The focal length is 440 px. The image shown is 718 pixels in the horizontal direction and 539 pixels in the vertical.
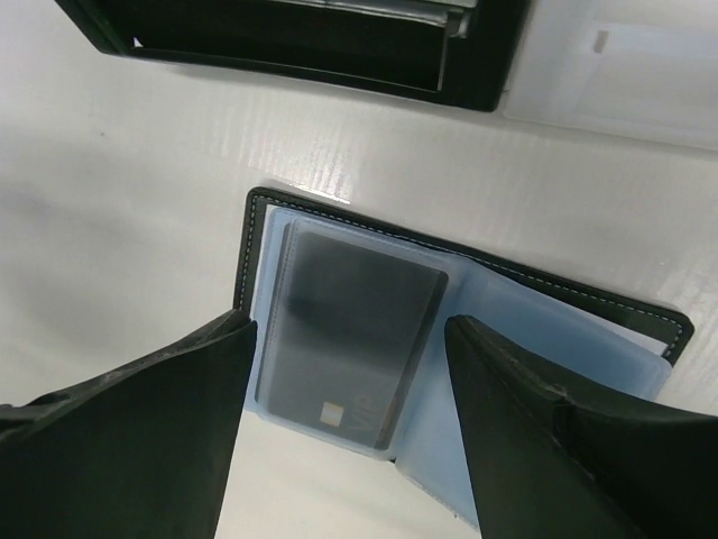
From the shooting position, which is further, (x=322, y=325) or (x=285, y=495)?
(x=285, y=495)

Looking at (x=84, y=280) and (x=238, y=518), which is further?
(x=238, y=518)

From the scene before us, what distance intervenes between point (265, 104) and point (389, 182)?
0.173ft

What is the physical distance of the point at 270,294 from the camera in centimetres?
17.7

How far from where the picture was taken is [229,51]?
4.78 inches

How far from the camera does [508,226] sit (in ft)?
0.494

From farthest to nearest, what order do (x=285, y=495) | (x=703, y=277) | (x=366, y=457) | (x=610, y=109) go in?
(x=285, y=495), (x=366, y=457), (x=703, y=277), (x=610, y=109)

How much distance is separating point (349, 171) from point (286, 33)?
0.182 feet

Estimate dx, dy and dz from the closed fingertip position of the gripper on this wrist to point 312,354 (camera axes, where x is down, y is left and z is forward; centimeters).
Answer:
(1.7, 1.5, 2.9)

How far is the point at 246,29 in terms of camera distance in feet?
0.372

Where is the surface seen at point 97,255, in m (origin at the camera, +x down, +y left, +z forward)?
(-0.005, 0.119, 0.201)

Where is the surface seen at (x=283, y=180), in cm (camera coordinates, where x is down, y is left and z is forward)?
(-3.2, 2.7, 16.6)

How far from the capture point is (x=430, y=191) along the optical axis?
0.503 ft

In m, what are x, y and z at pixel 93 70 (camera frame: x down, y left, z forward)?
(-0.076, 0.103, 0.170)

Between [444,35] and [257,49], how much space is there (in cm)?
5.2

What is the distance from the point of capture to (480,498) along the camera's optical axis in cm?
11.0

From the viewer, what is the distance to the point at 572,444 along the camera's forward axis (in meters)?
0.064

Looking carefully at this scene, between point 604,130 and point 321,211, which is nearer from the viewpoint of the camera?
point 604,130

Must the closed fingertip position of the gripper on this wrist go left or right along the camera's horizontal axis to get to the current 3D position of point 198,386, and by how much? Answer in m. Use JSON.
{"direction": "left", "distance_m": 0.033}

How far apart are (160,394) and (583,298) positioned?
133 mm

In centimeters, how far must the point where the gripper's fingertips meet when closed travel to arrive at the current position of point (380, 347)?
2.7

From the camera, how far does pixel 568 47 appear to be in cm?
8.9

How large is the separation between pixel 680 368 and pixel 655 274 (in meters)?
0.037

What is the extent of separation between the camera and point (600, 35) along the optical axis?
3.43 inches

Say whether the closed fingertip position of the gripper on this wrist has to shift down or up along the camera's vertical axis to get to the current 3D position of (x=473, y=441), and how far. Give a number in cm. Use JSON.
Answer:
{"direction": "down", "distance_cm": 2.8}

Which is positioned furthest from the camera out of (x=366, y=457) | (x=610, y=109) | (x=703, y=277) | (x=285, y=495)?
(x=285, y=495)

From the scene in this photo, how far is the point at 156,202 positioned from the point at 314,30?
110 mm
